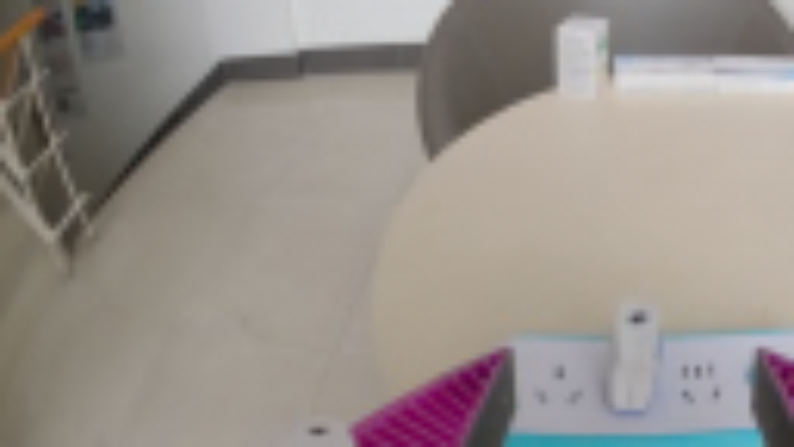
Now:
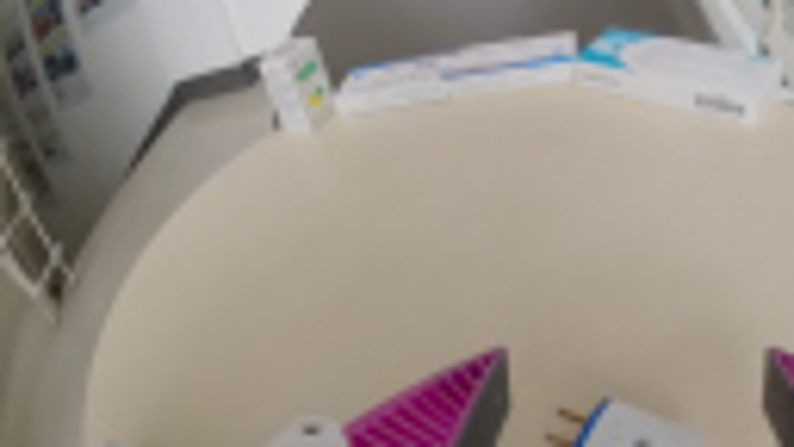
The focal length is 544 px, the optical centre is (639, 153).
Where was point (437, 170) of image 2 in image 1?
[743, 135]
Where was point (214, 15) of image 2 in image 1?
[275, 0]
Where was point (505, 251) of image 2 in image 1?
out of view
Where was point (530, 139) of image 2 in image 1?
out of view
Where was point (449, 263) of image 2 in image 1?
out of view
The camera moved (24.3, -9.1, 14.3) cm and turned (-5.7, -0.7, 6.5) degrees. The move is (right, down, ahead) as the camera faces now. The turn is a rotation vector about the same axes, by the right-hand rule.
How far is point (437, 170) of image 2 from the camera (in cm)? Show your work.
Match in image 1: (743, 135)
Lens distortion: too large to triangulate
Estimated depth ≈ 36.5 cm
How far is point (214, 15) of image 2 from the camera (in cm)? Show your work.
Match in image 1: (275, 0)
Lens distortion: too large to triangulate
Estimated depth ≈ 207.9 cm
